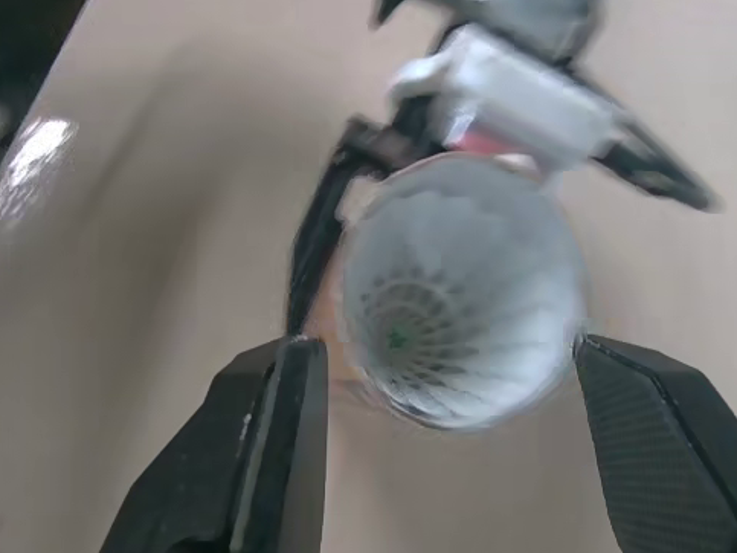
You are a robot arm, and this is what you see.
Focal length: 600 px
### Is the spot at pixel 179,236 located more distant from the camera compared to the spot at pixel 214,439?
Yes.

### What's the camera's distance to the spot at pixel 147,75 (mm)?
It's 311 mm away.

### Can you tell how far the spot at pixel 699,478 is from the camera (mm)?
About 61 mm.

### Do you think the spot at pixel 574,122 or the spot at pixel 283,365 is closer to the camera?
The spot at pixel 283,365, it seems.

